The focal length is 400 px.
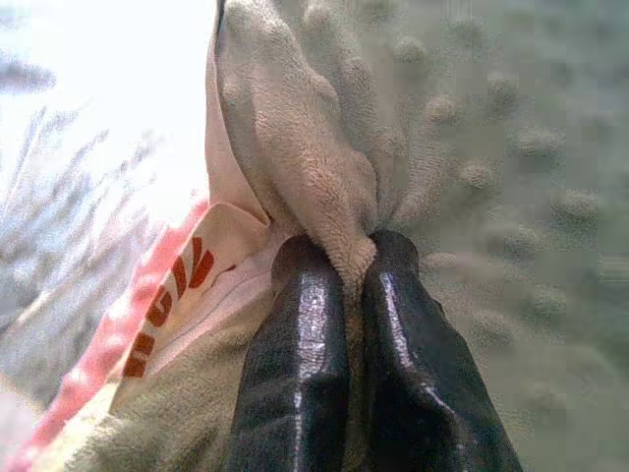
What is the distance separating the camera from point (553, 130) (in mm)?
102

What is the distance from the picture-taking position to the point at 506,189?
10.3 cm

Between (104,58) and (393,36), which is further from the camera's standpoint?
(104,58)

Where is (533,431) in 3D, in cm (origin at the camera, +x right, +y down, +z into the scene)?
(4.5, 4.1, 8.4)

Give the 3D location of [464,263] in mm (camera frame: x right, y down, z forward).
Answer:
(37, 7, 102)

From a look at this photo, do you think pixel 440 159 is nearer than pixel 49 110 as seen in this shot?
Yes

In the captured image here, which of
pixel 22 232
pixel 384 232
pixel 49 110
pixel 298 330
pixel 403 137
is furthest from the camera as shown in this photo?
pixel 49 110

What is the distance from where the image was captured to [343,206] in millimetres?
81

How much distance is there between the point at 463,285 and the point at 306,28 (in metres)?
0.074

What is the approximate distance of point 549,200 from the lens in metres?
0.100

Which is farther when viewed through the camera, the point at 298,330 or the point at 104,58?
the point at 104,58

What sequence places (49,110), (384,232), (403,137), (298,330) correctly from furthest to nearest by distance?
1. (49,110)
2. (403,137)
3. (384,232)
4. (298,330)

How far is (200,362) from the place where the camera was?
83 millimetres

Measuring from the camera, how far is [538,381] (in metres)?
0.088

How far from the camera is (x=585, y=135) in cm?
10.1

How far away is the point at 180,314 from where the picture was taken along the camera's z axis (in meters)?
0.107

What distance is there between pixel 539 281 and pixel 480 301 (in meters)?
0.015

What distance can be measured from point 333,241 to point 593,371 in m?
0.064

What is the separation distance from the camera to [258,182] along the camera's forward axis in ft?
0.318

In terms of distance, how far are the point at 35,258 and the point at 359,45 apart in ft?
1.883

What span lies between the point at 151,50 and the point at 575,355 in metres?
0.939

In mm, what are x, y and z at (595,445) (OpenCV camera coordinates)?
(56, 43, 82)
